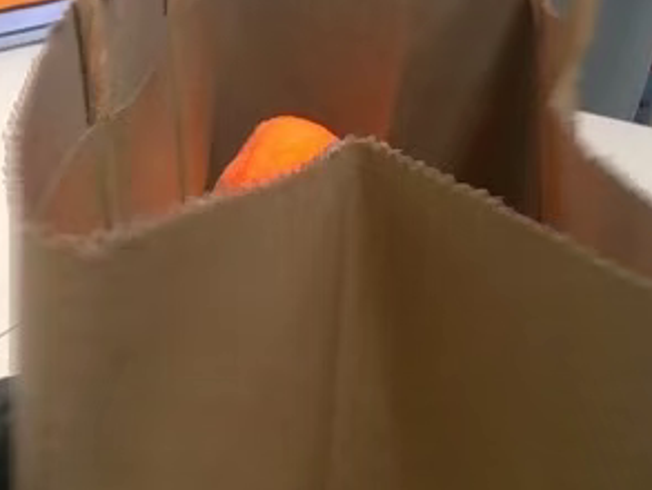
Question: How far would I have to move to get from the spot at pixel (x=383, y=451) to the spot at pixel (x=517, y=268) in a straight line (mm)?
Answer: 27 millimetres

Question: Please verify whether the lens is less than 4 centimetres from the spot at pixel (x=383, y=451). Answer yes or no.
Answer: no

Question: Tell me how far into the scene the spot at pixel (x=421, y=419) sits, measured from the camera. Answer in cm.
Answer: 8.6 centimetres

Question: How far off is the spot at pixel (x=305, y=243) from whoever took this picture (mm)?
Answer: 80 millimetres

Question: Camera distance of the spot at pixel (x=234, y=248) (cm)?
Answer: 7.1 centimetres

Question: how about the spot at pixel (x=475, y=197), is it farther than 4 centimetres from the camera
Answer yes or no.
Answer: yes

